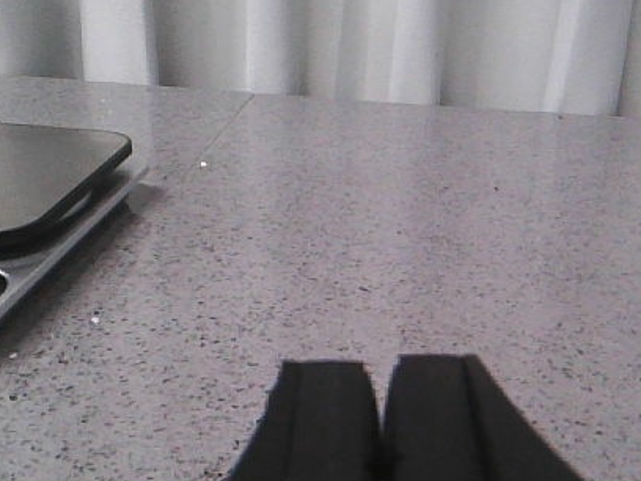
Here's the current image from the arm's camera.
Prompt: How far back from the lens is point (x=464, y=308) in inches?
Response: Roughly 14 inches from the viewpoint.

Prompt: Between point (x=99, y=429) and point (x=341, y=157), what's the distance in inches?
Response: Around 12 inches, point to point.

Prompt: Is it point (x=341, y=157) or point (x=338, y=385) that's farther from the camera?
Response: It would be point (x=341, y=157).

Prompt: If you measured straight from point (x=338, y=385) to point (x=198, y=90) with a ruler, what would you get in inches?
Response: Close to 25 inches.

